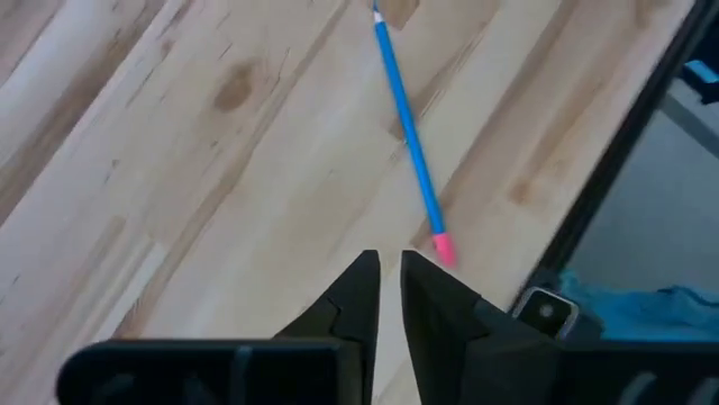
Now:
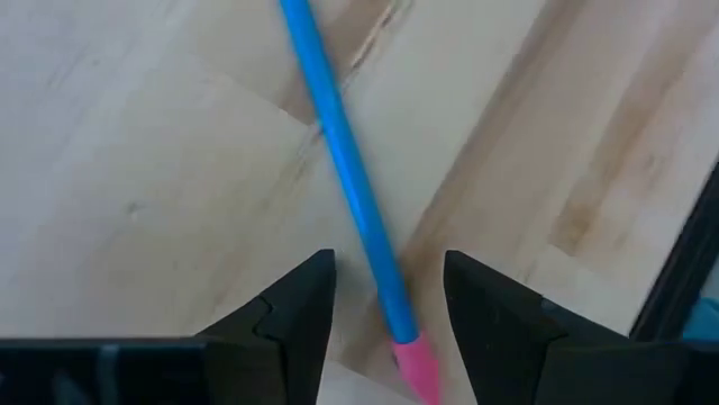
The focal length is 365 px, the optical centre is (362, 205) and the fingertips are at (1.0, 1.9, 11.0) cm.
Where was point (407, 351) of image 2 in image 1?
[440, 238]
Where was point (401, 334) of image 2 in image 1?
[438, 229]
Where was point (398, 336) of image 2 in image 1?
[436, 230]
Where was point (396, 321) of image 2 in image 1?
[435, 223]
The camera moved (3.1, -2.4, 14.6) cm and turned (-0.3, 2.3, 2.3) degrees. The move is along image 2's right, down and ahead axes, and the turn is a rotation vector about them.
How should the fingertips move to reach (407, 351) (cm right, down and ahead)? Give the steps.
In image 1: (440, 238)
Lens distortion: small
Without the rotation = (440, 238) rotated by (0.3, -2.3, -2.3) degrees = (426, 233)
Parallax in y = 233 - 351 = -118 px
Pixels from centre = 233 - 205 = 28 px
Depth = (focal length * move down - pixels from centre * move ahead) / parallax = (365 * (-2.4) - 28 * 14.6) / (-118) = (-876 - 408.8) / (-118) = -1284.8 / (-118) = 10.9 cm
Right of the camera = (x - centre x) * depth / focal length = (407 - 362) * 10.9 / 365 = 1.3 cm
Down from the camera = (y - centre y) * depth / focal length = (351 - 205) * 10.9 / 365 = 4.4 cm
From the fingertips = (right, down, depth) - fingertips = (1.3, 4.4, 10.9) - (1.0, 1.9, 11.0) = (0.3, 2.5, -0.1) cm
Between the fingers? no
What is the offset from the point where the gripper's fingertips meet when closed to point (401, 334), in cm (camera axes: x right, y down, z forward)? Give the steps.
In image 1: (438, 229)
Lens distortion: small
Without the rotation = (438, 229) rotated by (0.3, -2.3, -2.3) degrees = (424, 224)
Parallax in y = 224 - 334 = -110 px
Pixels from centre = 224 - 205 = 19 px
Depth = (focal length * move down - pixels from centre * move ahead) / parallax = (365 * (-2.4) - 19 * 14.6) / (-110) = (-876 - 277.4) / (-110) = -1153.4 / (-110) = 10.5 cm
Right of the camera = (x - centre x) * depth / focal length = (401 - 362) * 10.5 / 365 = 1.1 cm
Down from the camera = (y - centre y) * depth / focal length = (334 - 205) * 10.5 / 365 = 3.7 cm
From the fingertips = (right, down, depth) - fingertips = (1.1, 3.7, 10.5) - (1.0, 1.9, 11.0) = (0.1, 1.8, -0.5) cm
Between the fingers? maybe
